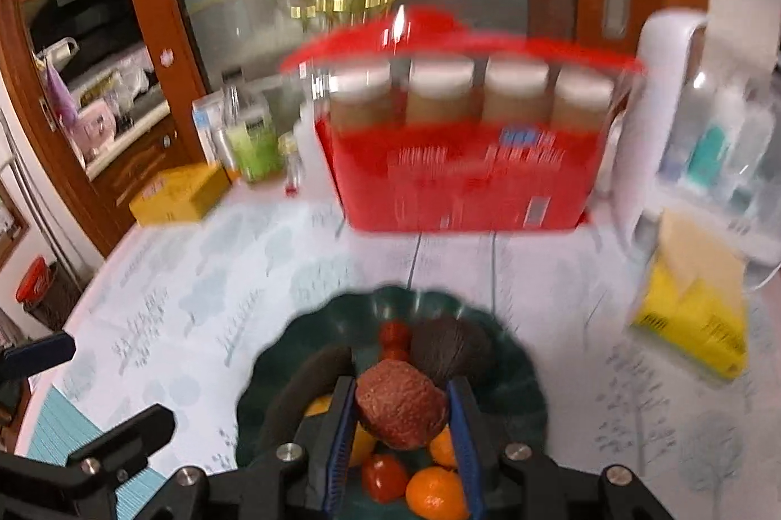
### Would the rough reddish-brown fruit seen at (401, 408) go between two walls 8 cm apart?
Yes

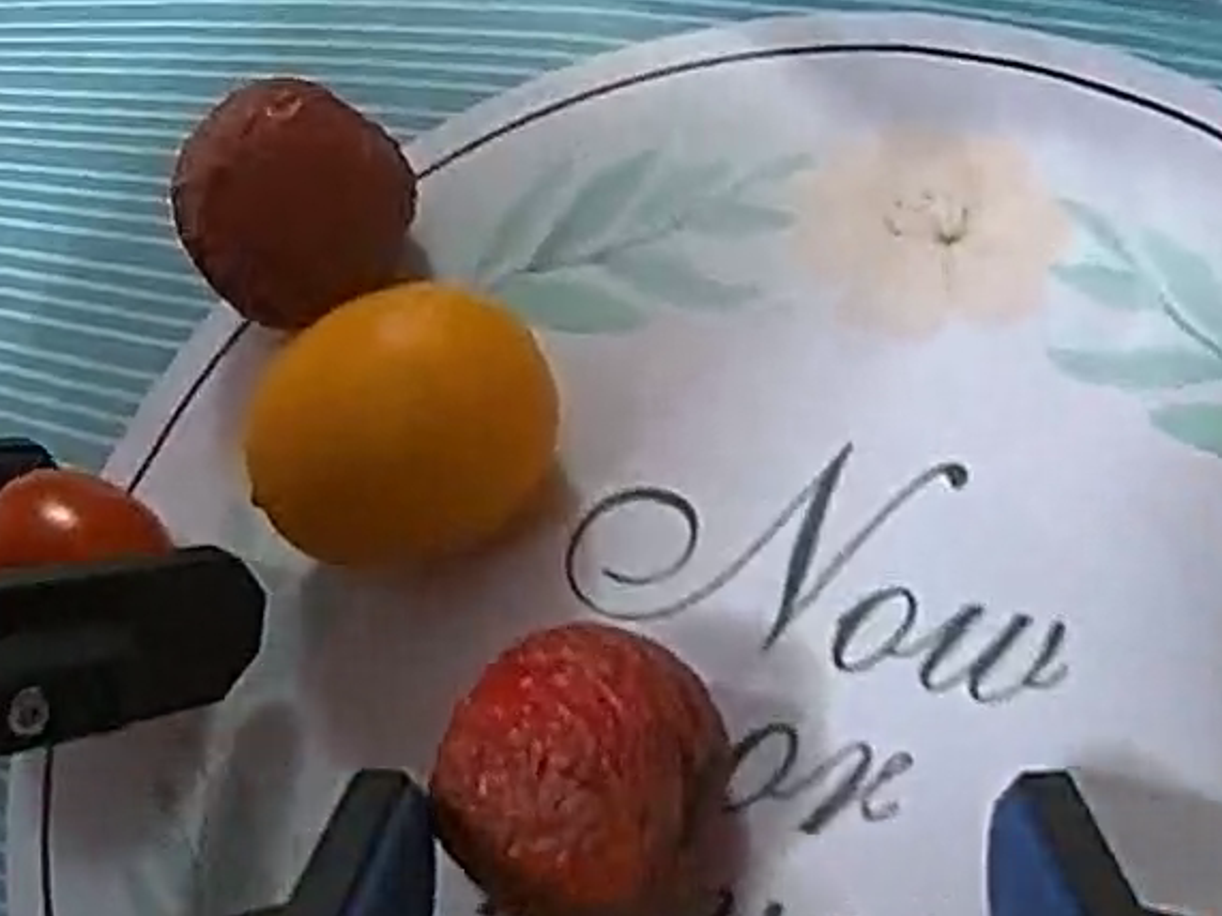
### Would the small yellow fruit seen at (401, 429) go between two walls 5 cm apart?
Yes

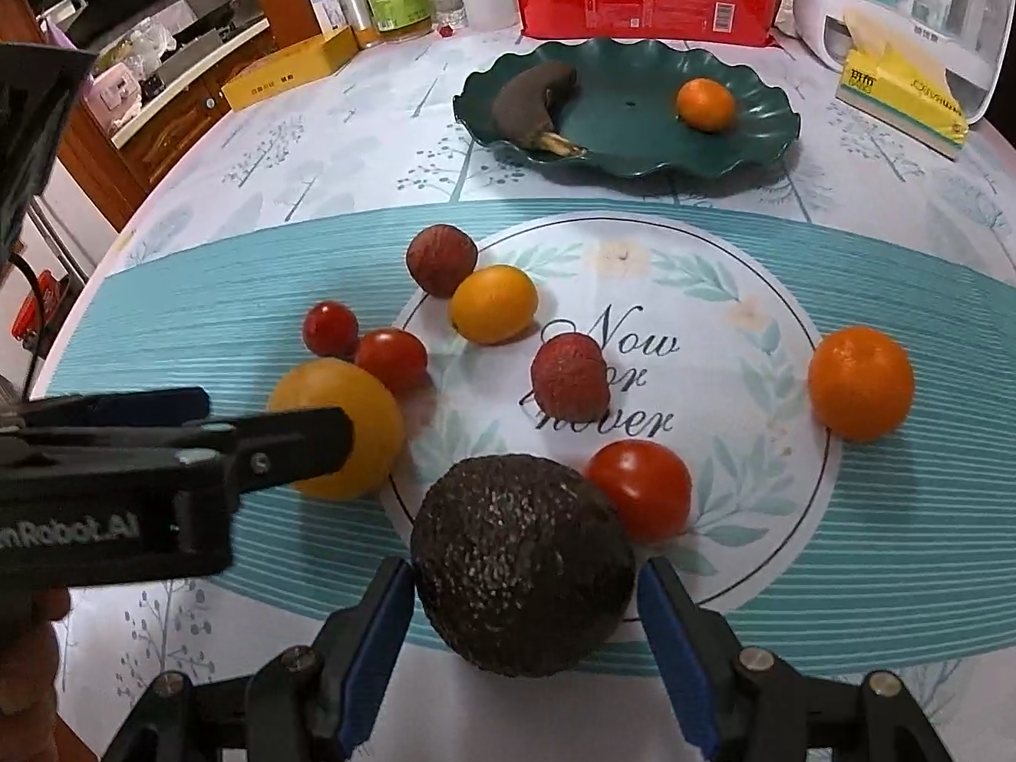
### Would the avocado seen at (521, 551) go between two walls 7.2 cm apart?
Yes

